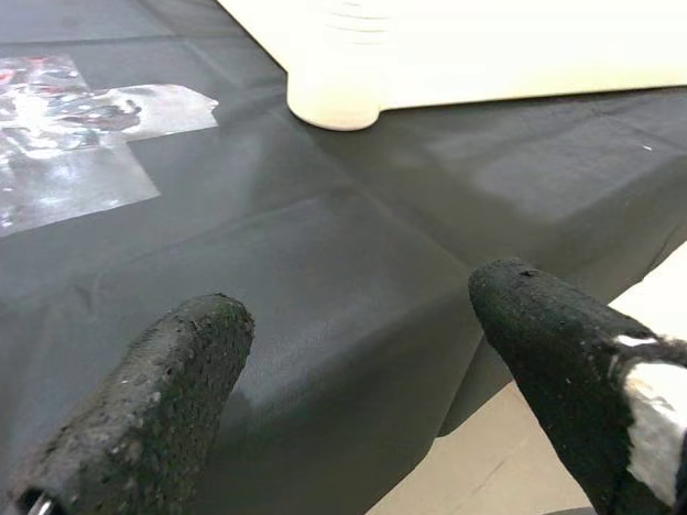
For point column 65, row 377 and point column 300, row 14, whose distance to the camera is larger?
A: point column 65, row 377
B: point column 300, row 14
B
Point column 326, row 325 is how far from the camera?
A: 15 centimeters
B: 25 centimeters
A
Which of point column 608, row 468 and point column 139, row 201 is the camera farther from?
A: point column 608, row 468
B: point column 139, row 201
B
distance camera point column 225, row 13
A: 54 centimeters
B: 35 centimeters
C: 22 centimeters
B
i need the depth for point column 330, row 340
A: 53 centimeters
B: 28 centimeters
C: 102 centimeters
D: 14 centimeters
D
